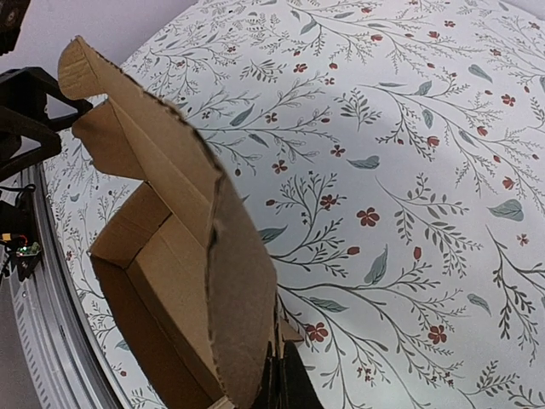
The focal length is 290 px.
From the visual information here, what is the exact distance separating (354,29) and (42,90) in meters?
0.36

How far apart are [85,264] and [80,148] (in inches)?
8.81

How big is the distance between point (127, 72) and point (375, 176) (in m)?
0.49

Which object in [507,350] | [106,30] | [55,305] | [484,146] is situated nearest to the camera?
[507,350]

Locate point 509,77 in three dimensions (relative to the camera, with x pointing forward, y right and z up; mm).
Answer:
(224, 258, 136)

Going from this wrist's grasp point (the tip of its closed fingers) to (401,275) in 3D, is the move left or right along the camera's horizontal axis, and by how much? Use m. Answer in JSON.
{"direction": "right", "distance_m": 0.092}

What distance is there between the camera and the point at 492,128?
211 millimetres

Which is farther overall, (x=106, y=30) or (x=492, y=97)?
(x=106, y=30)

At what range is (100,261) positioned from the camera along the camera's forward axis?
0.791ft

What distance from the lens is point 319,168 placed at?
25.2 cm

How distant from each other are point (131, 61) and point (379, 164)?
0.51 meters

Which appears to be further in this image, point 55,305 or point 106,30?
point 106,30

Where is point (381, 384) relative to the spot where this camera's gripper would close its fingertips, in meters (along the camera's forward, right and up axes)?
(0.072, 0.074, -0.074)

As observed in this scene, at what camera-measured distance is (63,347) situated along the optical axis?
25.9 centimetres

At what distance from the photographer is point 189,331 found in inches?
8.62

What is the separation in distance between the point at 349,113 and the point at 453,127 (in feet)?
0.33

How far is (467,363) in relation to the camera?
15.0 cm

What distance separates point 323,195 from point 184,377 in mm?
188

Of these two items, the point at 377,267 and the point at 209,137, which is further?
the point at 209,137

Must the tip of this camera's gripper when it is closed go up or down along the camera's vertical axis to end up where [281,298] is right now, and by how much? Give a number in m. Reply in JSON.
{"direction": "down", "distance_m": 0.021}

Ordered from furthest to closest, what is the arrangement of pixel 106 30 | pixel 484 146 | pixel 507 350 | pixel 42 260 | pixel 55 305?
pixel 106 30 → pixel 42 260 → pixel 55 305 → pixel 484 146 → pixel 507 350

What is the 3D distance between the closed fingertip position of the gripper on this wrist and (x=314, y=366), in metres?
0.12

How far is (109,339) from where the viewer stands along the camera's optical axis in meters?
0.25

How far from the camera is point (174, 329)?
222mm

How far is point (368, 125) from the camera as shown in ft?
0.83

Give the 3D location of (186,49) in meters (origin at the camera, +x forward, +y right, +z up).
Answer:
(0.424, -0.146, 0.254)

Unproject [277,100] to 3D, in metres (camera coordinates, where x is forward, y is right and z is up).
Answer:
(0.302, 0.004, 0.110)
